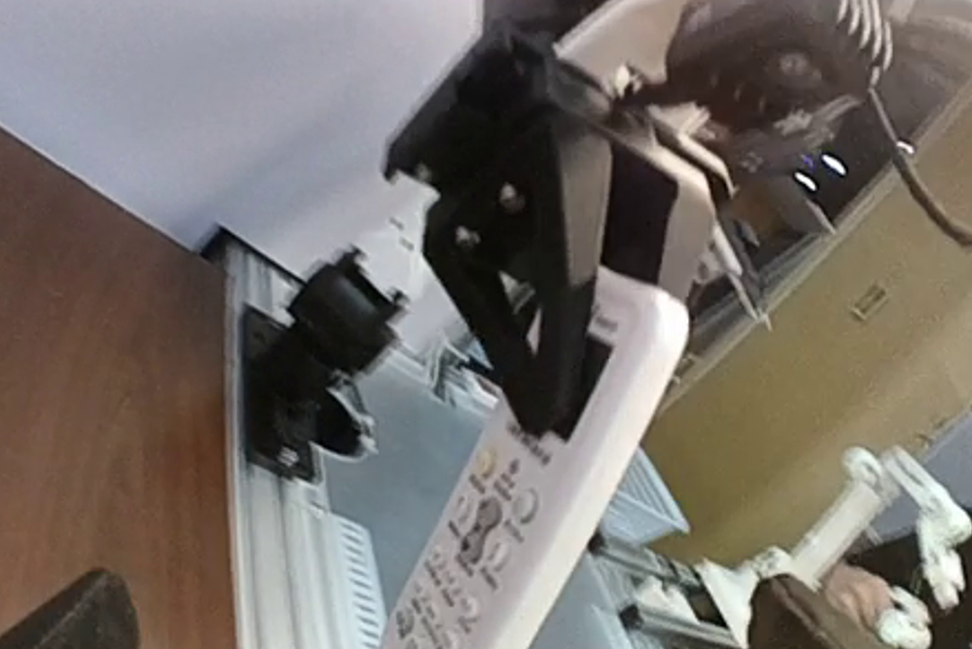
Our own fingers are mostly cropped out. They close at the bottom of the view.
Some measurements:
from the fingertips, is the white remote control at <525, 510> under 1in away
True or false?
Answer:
false
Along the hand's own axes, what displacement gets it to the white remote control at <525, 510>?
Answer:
0.8in right, 1.8in down, 2.7in forward
